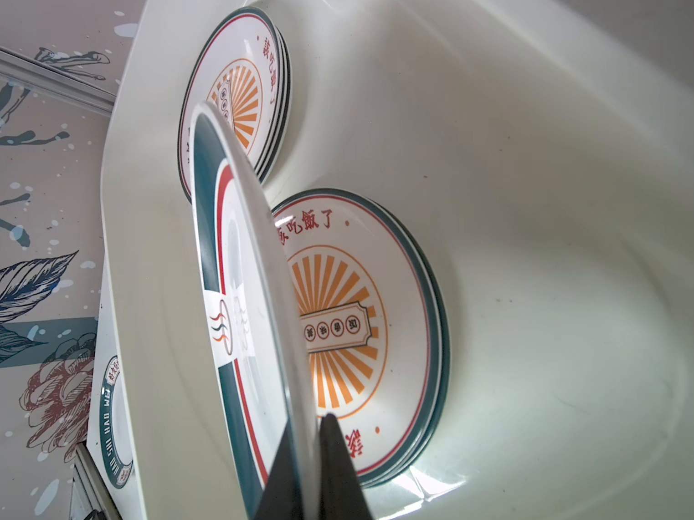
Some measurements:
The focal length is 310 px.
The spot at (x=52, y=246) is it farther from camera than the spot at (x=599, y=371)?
Yes
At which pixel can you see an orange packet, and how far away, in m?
This photo doesn't show any orange packet.
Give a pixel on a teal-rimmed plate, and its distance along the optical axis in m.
(x=236, y=249), 0.172 m
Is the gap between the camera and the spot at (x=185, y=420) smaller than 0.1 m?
No
